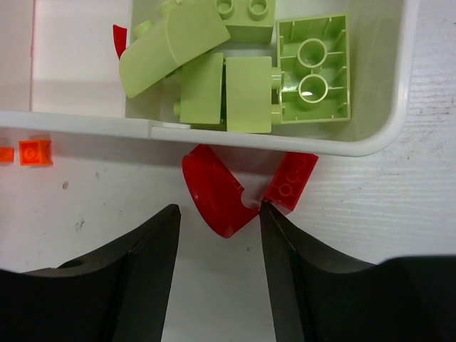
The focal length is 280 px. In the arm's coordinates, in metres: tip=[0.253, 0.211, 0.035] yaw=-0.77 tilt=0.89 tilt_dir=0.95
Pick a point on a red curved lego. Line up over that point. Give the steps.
Red curved lego: pixel (216, 192)
Spot straight below the gripper: (219, 209)
Offset right in the picture ~ -0.001 m
Offset up in the picture ~ 0.009 m
Picture right, in the arm's axes = (cos(yaw), sin(yaw)) = (cos(-0.77), sin(-0.77)) = (0.718, -0.696)
Picture up, in the arm's axes = (-sin(yaw), cos(yaw)) = (0.696, 0.718)
Move = offset right * picture right + offset up * picture up = -0.001 * (0.718, -0.696) + 0.009 * (0.696, 0.718) = (0.006, 0.007) m
Goal = tip + move = (0.253, 0.211) + (0.006, 0.007) = (0.259, 0.218) m
Length of the move = sqrt(0.006**2 + 0.007**2) = 0.009 m
Lined up already (within 0.02 m)? 0.009 < 0.02, so yes
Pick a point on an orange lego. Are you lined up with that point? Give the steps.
Orange lego: pixel (35, 151)
Spot straight below the gripper: (219, 209)
Offset right in the picture ~ -0.118 m
Offset up in the picture ~ 0.035 m
Picture right, in the arm's axes = (cos(yaw), sin(yaw)) = (cos(-0.77), sin(-0.77)) = (0.718, -0.696)
Picture up, in the arm's axes = (-sin(yaw), cos(yaw)) = (0.696, 0.718)
Move = offset right * picture right + offset up * picture up = -0.118 * (0.718, -0.696) + 0.035 * (0.696, 0.718) = (-0.060, 0.107) m
Goal = tip + move = (0.253, 0.211) + (-0.060, 0.107) = (0.193, 0.318) m
Length of the move = sqrt((-0.060)**2 + 0.107**2) = 0.123 m
Lined up (within 0.02 m)? 0.123 >= 0.02, so no
